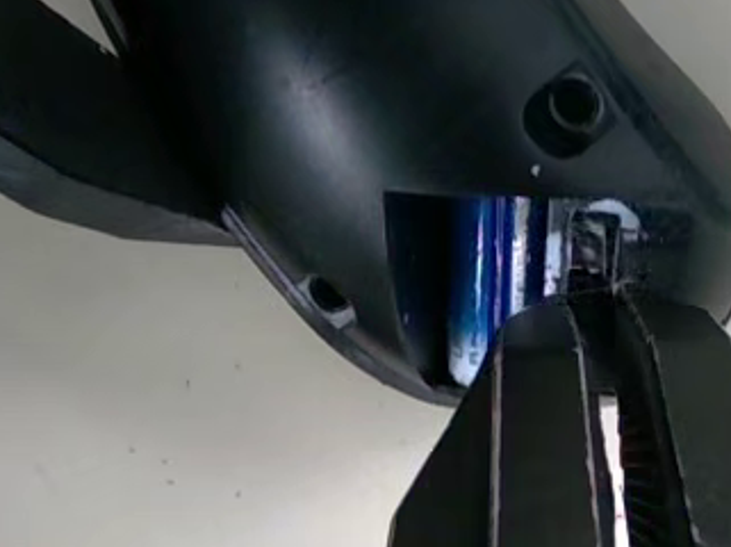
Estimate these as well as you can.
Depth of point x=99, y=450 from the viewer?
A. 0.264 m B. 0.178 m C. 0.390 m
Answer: B
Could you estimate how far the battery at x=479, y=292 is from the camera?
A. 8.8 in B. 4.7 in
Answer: B
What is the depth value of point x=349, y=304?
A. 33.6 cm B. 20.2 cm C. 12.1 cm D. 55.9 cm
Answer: C
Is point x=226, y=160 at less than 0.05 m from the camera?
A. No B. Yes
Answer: A
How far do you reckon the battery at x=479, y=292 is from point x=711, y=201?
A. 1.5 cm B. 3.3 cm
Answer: B
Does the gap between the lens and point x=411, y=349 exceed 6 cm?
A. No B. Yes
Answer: B
